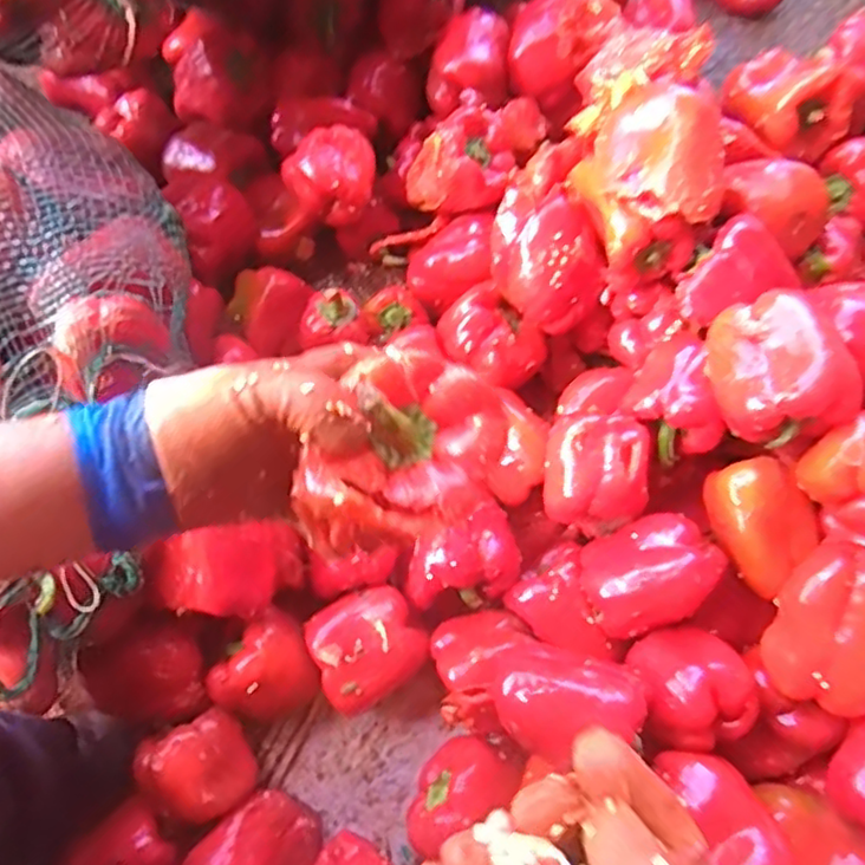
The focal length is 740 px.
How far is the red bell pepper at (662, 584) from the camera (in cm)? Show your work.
Edges: (591, 612), (722, 550)
True size ≈ 11.9 cm
Apparent size = √((722 - 591)² + (612 - 550)²) = 145 px
Depth = focal length × true size / apparent size = 740 × 11.9 / 145 = 60.7 cm
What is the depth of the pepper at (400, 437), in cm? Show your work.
Edges: (391, 345), (391, 544)
True size ≈ 9.8 cm
Apparent size = 544 - 345 = 199 px
Depth = focal length × true size / apparent size = 740 × 9.8 / 199 = 36.4 cm
